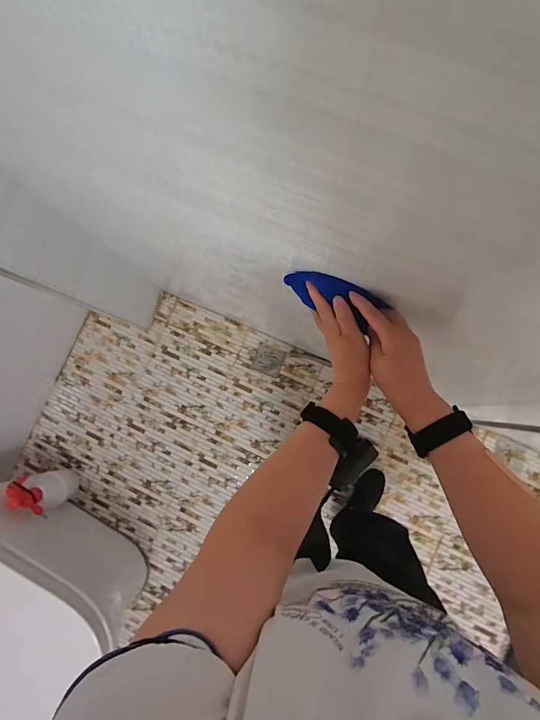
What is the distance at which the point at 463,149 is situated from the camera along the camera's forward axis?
0.182m

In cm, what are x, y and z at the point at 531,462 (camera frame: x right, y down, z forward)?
(85.6, 33.4, 115.8)

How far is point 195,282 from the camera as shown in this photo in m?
1.257

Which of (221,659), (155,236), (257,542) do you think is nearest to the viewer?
(221,659)

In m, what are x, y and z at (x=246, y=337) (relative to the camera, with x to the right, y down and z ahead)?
(-0.087, -0.080, 1.287)

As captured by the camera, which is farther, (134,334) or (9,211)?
(134,334)

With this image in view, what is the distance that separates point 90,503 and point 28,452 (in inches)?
12.42

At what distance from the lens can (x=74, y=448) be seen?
4.401 ft

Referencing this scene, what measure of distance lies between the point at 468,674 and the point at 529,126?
12.07 inches

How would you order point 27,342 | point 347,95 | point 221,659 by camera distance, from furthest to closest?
point 27,342 → point 221,659 → point 347,95

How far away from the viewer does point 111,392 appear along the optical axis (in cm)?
133.8

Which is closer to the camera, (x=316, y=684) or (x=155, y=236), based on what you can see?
(x=316, y=684)

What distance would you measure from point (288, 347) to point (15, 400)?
1097 mm

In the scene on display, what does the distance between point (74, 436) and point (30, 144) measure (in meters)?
1.011

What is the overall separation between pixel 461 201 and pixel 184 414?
119.6 cm

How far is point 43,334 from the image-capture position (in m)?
1.508

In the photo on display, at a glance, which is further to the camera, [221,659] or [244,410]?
[244,410]

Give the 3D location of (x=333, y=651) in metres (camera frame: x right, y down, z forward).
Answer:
(0.039, 0.180, 0.219)

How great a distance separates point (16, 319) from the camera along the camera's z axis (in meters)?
1.360

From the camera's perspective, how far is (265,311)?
1300 millimetres

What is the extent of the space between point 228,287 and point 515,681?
1.190 m

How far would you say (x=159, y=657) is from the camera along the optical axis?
0.214 m

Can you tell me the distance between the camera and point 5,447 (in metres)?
1.380
